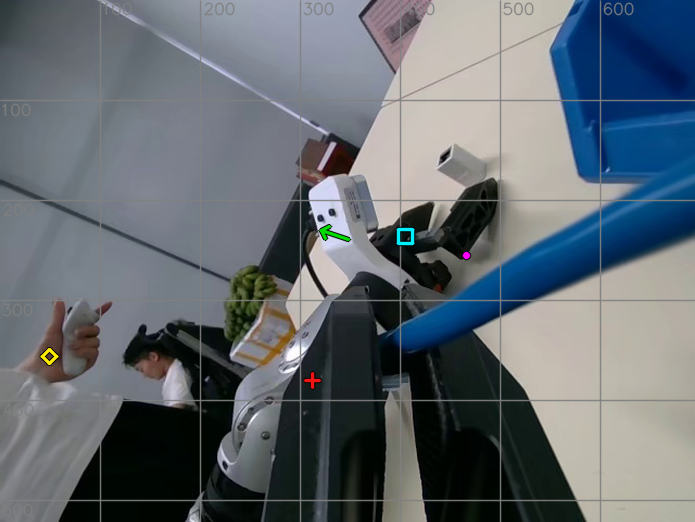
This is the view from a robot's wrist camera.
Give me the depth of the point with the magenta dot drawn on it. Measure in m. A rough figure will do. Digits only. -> 0.30
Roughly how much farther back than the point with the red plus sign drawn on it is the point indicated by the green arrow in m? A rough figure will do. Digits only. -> 0.23
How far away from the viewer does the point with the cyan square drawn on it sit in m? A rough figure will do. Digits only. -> 0.33
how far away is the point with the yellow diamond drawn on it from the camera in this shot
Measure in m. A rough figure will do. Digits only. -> 0.74
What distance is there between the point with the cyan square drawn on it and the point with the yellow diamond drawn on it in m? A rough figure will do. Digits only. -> 0.71
